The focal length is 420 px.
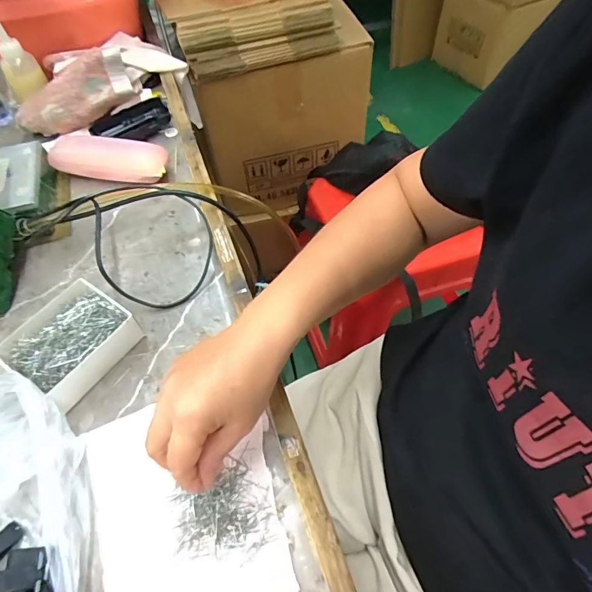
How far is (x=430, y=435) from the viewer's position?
315 millimetres

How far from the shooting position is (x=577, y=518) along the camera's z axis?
0.202 metres

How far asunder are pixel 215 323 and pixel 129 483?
0.159 meters

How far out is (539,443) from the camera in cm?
22.3

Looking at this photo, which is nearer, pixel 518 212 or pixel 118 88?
pixel 518 212

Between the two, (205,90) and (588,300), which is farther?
(205,90)

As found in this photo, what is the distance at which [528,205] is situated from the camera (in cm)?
23.8

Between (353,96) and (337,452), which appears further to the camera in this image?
(353,96)

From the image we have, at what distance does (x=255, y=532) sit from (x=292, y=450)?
0.065 meters

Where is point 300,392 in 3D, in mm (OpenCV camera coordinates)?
(5, 108, 471)

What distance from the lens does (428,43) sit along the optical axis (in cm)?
177.8

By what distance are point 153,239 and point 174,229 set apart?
0.086 ft

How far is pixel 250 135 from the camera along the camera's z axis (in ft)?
2.516

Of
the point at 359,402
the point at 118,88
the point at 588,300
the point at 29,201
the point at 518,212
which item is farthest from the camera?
the point at 118,88

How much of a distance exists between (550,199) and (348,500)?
0.312 metres

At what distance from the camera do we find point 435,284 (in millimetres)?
707

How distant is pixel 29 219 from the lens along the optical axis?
46.1 cm

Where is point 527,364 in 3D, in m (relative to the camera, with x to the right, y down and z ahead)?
(0.121, 0.036, 0.221)

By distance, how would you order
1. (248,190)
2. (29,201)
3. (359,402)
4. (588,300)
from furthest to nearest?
1. (248,190)
2. (29,201)
3. (359,402)
4. (588,300)

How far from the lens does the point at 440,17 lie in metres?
1.630

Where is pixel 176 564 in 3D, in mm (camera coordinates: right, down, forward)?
(-86, 194, 302)

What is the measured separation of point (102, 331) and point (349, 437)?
25.4cm

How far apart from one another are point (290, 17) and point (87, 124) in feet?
1.138
